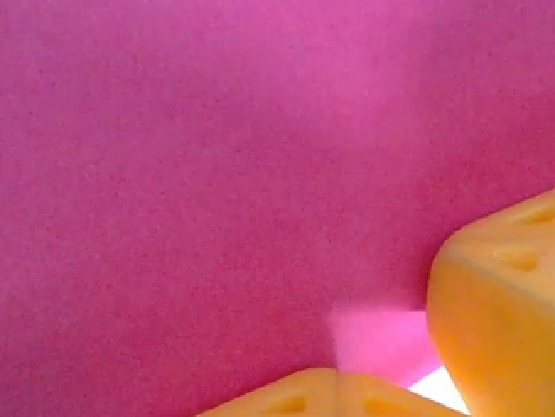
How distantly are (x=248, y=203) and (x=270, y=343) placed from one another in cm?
1.9

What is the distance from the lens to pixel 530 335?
0.070m

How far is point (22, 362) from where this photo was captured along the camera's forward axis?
73 millimetres

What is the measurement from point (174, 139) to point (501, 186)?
4.7 cm

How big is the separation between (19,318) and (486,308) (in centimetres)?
5.1

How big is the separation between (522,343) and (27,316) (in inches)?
2.06

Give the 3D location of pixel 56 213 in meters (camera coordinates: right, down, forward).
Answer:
(-0.022, 0.000, 0.068)

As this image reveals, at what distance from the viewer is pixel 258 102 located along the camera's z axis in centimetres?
7.1

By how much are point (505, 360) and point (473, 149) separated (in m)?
0.027

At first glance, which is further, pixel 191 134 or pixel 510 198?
pixel 510 198

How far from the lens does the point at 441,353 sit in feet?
0.299

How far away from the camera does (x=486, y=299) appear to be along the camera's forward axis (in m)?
0.078

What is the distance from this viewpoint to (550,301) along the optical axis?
6.7cm

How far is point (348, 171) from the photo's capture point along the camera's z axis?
7.9 centimetres

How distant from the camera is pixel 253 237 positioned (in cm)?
7.8

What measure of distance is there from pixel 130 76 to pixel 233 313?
0.031 meters

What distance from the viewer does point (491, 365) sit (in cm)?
7.8

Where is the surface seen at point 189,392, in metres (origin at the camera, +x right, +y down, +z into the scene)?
(-0.010, 0.022, 0.081)

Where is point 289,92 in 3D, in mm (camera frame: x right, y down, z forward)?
(1, -13, 72)

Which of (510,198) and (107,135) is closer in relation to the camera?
(107,135)
